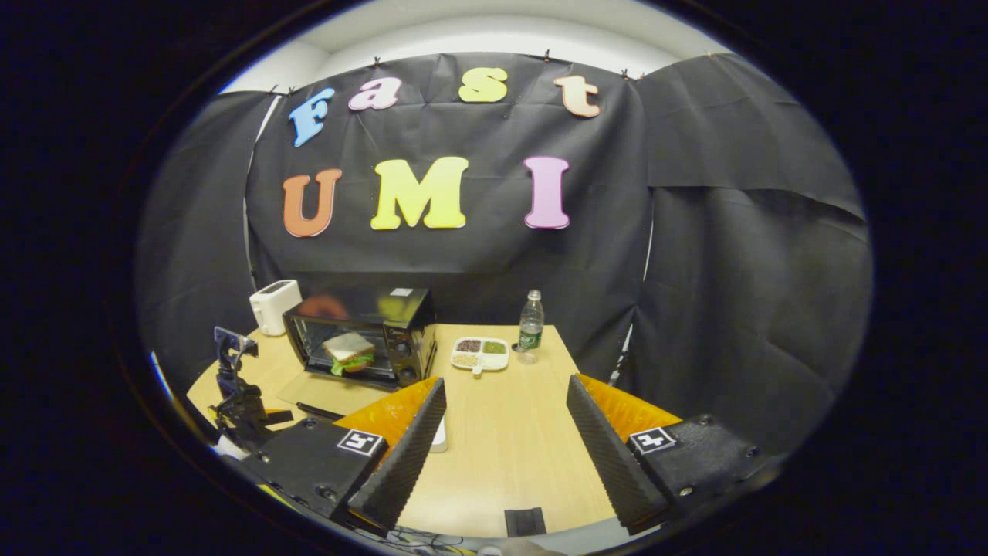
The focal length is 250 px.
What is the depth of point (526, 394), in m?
0.514
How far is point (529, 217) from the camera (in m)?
0.798
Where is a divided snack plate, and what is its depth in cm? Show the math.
Location: (478, 354)
Edges: (451, 357), (509, 357)
Size in the image = 509 - 451 = 58 px
Real size ≈ 15.8 cm
Depth = focal length × real size / size in the image = 250 × 15.8 / 58 = 68.1 cm
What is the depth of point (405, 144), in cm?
72.1
